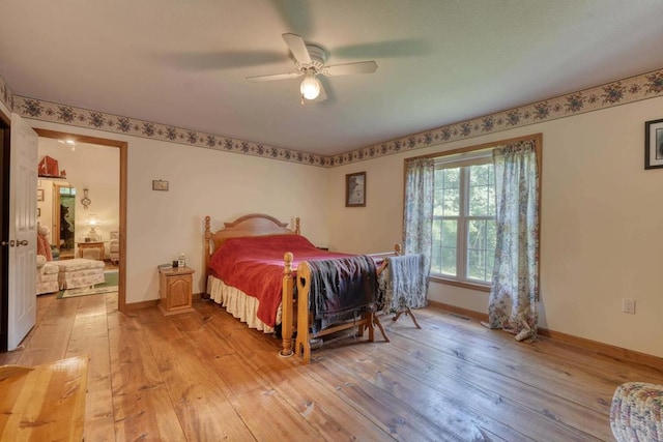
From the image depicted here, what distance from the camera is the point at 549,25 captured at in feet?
6.07

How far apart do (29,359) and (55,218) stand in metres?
6.52

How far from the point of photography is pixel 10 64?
2416mm

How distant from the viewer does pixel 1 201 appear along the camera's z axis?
261 centimetres

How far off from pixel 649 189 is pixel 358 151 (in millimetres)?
3571

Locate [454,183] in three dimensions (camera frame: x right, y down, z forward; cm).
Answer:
(163, -50, 391)

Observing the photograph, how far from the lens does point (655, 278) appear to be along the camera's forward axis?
8.05 feet

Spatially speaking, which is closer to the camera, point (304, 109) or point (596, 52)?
point (596, 52)

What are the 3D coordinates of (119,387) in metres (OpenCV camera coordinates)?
(-1.47, 1.16, 2.04)

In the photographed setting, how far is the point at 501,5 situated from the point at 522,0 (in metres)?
0.10

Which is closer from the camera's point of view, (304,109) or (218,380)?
(218,380)

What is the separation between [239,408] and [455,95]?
321 cm

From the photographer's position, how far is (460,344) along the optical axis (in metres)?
2.88

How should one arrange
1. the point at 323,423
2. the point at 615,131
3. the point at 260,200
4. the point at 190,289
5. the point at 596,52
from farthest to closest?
the point at 260,200
the point at 190,289
the point at 615,131
the point at 596,52
the point at 323,423

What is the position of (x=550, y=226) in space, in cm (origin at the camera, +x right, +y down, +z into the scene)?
(225, 5, 301)

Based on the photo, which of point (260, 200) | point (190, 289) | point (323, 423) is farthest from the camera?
point (260, 200)

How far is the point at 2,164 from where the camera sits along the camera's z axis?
8.59 ft

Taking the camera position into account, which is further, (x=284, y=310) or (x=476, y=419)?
(x=284, y=310)

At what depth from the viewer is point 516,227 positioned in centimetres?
320

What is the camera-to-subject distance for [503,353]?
2686 mm

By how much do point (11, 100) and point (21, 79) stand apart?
0.56 m

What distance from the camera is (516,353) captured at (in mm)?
2686

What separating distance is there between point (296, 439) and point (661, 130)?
3.59 meters
